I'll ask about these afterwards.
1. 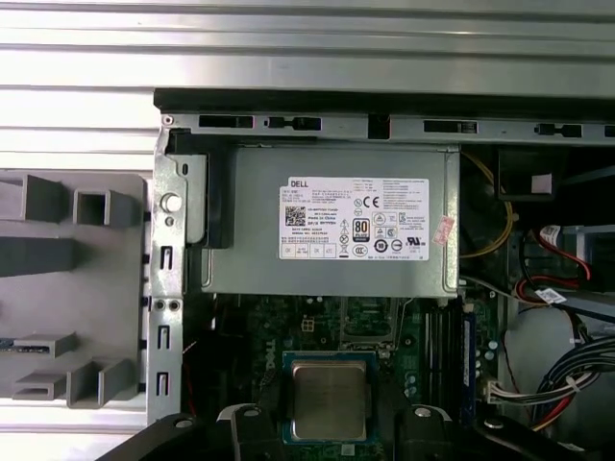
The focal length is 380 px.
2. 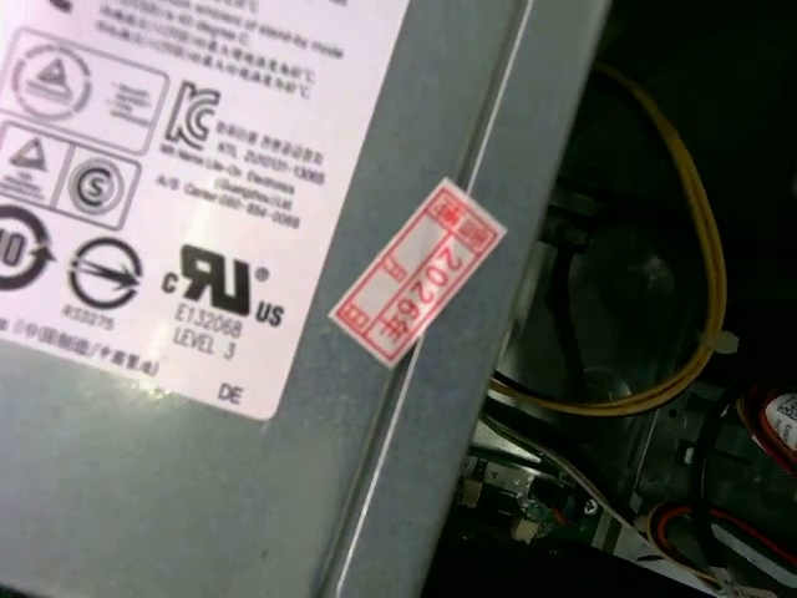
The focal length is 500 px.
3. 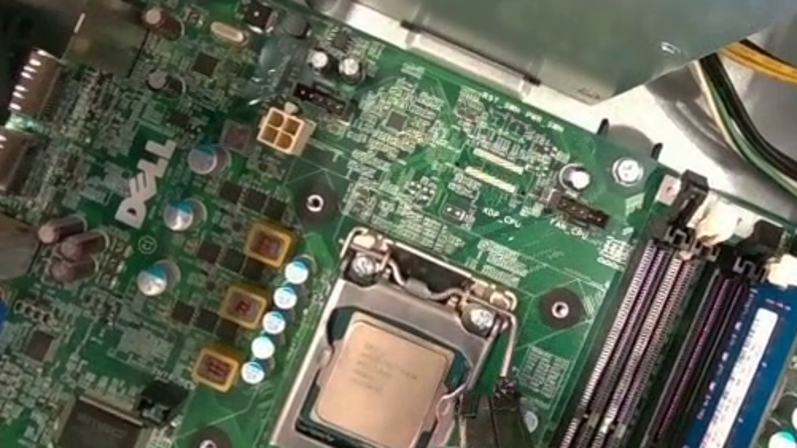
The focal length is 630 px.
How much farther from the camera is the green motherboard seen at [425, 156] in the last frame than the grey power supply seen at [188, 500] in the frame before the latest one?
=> 0.138m
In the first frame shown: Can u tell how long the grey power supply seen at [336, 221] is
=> Around 0.116m
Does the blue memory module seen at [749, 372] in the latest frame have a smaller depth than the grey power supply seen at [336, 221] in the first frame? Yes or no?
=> Yes
